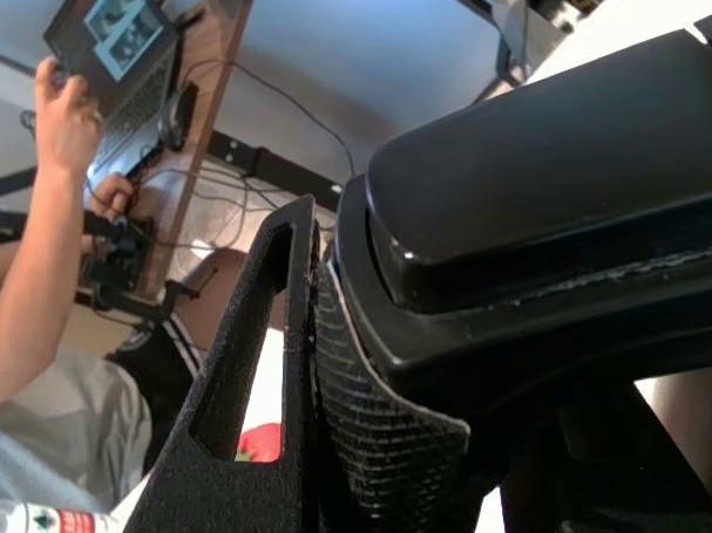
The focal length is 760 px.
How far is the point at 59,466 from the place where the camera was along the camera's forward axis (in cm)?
94.8

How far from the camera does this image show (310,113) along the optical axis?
1.82 meters

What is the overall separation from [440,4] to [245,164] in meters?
0.58

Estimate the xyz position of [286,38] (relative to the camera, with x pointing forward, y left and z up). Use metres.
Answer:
(1.649, 0.150, 0.495)

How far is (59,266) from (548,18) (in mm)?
913

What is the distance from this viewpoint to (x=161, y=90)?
4.068ft

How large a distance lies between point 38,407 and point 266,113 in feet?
3.22

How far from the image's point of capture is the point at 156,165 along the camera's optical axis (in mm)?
1179

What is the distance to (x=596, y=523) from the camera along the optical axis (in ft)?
0.28

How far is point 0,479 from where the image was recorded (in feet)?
2.95

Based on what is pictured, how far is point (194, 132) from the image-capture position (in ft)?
3.63

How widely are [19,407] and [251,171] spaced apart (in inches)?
23.11

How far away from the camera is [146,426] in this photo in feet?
3.56

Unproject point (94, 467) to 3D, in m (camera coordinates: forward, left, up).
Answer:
(0.969, 0.336, -0.260)

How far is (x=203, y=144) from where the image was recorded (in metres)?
1.10

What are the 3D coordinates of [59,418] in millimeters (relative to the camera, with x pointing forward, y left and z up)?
(1004, 396, -204)
